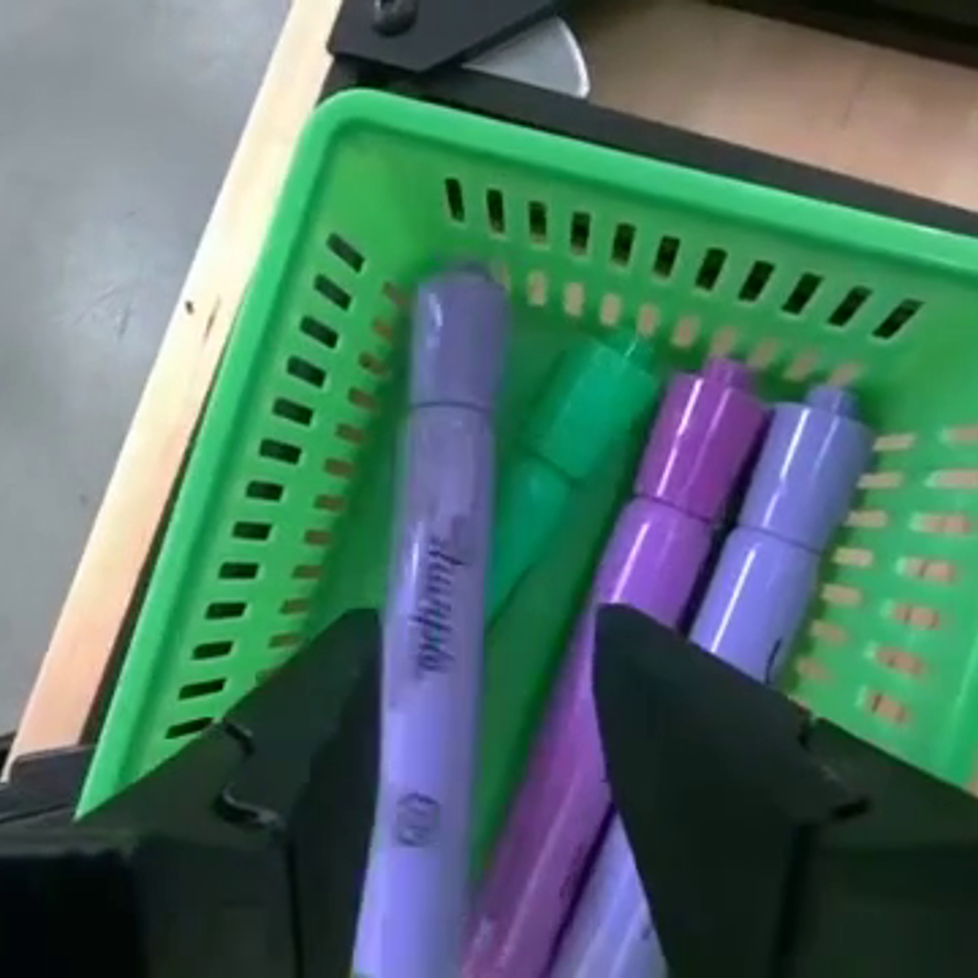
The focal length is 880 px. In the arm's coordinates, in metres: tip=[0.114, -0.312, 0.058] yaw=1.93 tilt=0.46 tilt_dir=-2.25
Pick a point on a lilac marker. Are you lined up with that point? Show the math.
Lilac marker: at (433, 588)
Where the gripper would land: (545, 594)
Gap right in the image ≈ -0.018 m
Gap up in the image ≈ 0.003 m
Image right, in the arm's axes = (cos(yaw), sin(yaw)) = (cos(1.93), sin(1.93)) = (-0.352, 0.936)
Image up, in the arm's axes = (-sin(yaw), cos(yaw)) = (-0.936, -0.352)
Move = gap right × image right + gap up × image up = -0.018 × (-0.352, 0.936) + 0.003 × (-0.936, -0.352) = (0.004, -0.018) m
New position = tip + move = (0.114, -0.312) + (0.004, -0.018) = (0.118, -0.330) m
Length of the move = √(0.004² + (-0.018)²) = 0.018 m
Lined up (within 0.02 m)? 0.018 < 0.02, so yes
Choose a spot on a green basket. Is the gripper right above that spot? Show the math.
Green basket: at (340, 300)
Where the gripper would land: (545, 594)
Gap right in the image ≈ -0.033 m
Gap up in the image ≈ 0.053 m
Image right, in the arm's axes = (cos(yaw), sin(yaw)) = (cos(1.93), sin(1.93)) = (-0.352, 0.936)
Image up, in the arm's axes = (-sin(yaw), cos(yaw)) = (-0.936, -0.352)
Move = gap right × image right + gap up × image up = -0.033 × (-0.352, 0.936) + 0.053 × (-0.936, -0.352) = (-0.038, -0.050) m
New position = tip + move = (0.114, -0.312) + (-0.038, -0.050) = (0.076, -0.362) m
Length of the move = √((-0.038)² + (-0.050)²) = 0.063 m
Lined up (within 0.02 m)? 0.063 ≥ 0.02, so no
